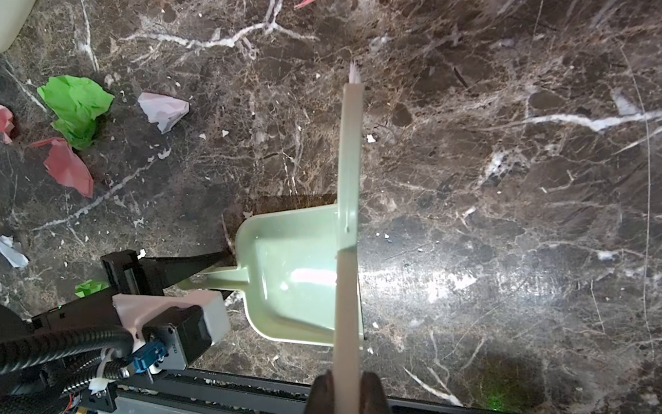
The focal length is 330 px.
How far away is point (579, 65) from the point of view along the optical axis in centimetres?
20.7

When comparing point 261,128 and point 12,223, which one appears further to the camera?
point 12,223

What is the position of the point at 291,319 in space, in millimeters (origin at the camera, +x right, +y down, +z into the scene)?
(-39, 106, 332)

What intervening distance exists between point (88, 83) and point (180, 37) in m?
0.129

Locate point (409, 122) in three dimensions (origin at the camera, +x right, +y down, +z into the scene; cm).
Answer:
(6.2, -6.2, 25.7)

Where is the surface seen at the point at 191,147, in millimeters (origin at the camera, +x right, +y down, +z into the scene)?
(-145, -58, 348)

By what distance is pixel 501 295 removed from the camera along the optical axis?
255 mm

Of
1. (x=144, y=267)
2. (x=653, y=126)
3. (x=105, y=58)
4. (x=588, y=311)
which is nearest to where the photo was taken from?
(x=653, y=126)

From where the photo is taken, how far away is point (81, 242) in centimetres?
45.5

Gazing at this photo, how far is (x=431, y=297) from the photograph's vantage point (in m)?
0.277

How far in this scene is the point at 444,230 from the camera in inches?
10.32

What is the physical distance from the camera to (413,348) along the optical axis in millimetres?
293

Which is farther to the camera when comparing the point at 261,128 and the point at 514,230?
the point at 261,128

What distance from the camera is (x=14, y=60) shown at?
0.431m

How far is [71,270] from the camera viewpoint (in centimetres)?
47.6

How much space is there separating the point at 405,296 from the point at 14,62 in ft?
1.799

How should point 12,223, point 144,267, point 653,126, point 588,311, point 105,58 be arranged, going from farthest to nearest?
point 12,223, point 105,58, point 144,267, point 588,311, point 653,126

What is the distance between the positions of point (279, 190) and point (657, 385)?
323 mm

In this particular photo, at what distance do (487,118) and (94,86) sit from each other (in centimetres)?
40.3

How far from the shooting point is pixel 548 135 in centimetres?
22.1

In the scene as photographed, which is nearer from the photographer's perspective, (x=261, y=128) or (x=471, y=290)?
(x=471, y=290)

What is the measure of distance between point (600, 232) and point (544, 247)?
0.036 m

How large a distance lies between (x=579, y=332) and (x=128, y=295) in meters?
0.339
